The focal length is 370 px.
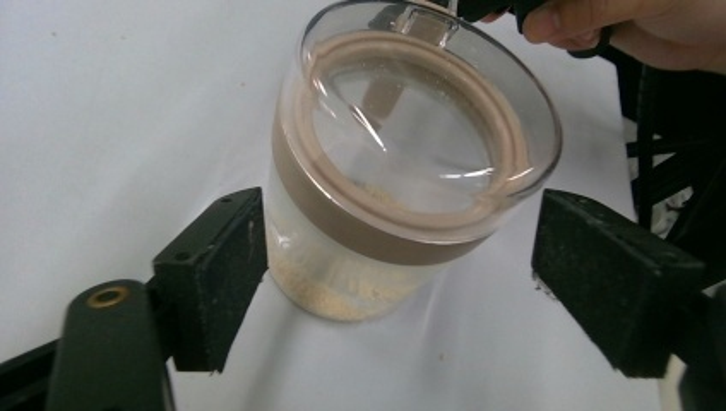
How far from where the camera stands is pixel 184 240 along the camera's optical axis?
0.248ft

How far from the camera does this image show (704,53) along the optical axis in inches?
7.54

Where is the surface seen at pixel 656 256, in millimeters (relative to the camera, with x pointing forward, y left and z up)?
(69, -55, -9)

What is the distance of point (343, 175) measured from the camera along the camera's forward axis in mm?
95

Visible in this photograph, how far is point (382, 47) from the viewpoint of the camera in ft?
0.42

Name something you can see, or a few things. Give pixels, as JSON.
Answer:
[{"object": "beige-banded clear lid", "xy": [420, 146]}]

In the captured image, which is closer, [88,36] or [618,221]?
[618,221]

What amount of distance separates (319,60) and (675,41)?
0.621 ft

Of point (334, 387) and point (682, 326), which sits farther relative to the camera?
point (334, 387)

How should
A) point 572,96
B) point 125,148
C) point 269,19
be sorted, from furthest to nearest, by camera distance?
point 572,96 > point 269,19 > point 125,148

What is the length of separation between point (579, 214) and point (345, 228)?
0.06 meters

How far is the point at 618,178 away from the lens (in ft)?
0.89

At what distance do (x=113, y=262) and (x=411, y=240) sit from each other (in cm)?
13.4

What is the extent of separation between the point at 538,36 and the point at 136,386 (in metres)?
0.20

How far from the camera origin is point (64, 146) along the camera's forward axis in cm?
17.5

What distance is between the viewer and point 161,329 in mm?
67

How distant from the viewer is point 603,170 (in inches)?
10.69

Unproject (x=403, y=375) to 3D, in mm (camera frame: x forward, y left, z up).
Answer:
(165, -18, -76)
